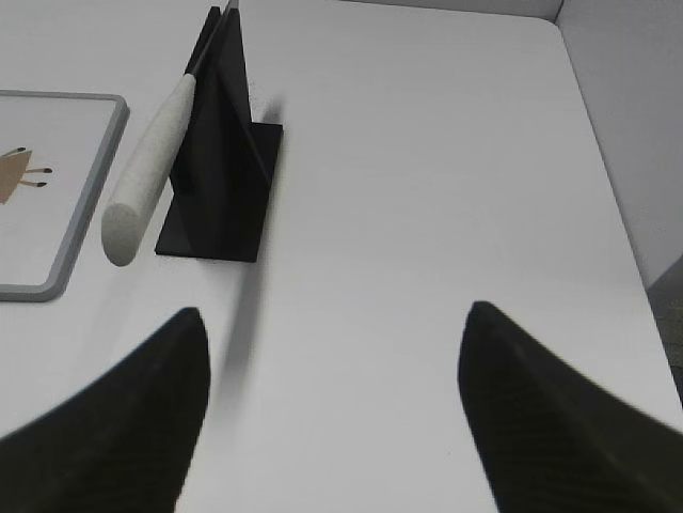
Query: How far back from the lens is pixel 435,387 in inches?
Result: about 13.8 inches
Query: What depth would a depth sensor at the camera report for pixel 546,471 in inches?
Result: about 3.1 inches
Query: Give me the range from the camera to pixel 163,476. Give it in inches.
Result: about 3.6 inches
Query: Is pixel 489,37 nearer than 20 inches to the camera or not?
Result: no
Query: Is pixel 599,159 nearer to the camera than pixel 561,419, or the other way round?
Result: pixel 561,419
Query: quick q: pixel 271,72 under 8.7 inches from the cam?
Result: no
